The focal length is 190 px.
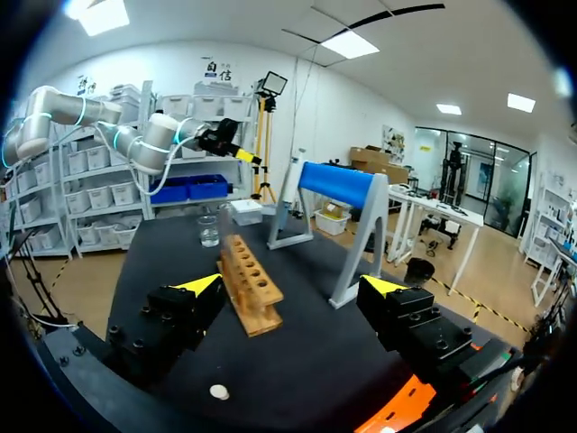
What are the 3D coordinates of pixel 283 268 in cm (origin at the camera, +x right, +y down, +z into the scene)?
(-2.4, 15.1, 48.7)

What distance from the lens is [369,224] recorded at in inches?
12.67

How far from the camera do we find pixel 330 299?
368 millimetres

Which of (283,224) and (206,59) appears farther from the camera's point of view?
(206,59)

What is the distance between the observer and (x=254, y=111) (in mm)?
1847

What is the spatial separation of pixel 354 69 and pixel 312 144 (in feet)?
5.434

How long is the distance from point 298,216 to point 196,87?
2.399 m

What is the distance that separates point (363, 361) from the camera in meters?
0.224

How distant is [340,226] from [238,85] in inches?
92.23

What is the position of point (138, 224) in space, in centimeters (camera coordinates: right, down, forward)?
(-168.1, 14.4, 156.6)

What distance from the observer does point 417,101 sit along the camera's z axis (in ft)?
10.474

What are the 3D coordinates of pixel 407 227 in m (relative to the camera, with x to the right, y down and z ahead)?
(1.124, 0.165, 1.622)

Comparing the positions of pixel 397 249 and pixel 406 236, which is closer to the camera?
pixel 406 236

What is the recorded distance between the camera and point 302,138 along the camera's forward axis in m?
2.826

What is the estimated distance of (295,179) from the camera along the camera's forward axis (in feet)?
1.587

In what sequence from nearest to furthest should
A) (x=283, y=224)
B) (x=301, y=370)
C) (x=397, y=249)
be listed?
1. (x=301, y=370)
2. (x=283, y=224)
3. (x=397, y=249)

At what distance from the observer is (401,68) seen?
2.017 metres

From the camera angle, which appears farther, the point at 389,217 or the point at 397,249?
the point at 389,217

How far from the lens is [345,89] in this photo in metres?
2.958

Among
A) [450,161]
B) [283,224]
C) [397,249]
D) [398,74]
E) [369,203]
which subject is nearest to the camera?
[369,203]

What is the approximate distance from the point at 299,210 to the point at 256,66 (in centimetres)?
237.5

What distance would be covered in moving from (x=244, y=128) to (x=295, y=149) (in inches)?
37.18

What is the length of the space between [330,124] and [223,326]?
130.69 inches
